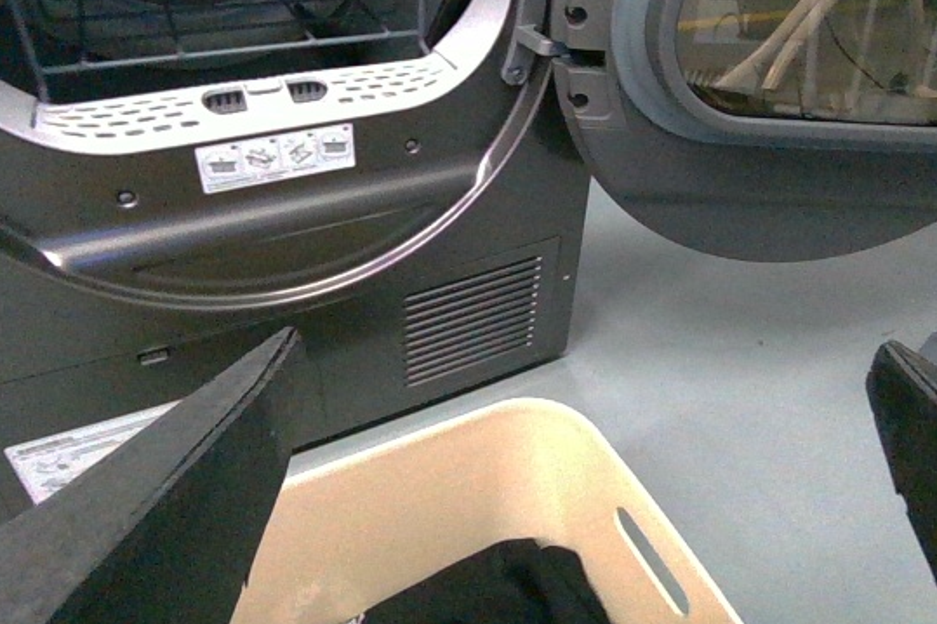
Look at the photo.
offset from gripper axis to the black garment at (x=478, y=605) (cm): left 3.4; down 36.2
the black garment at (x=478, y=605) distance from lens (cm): 44.3
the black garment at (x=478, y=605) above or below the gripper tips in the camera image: below
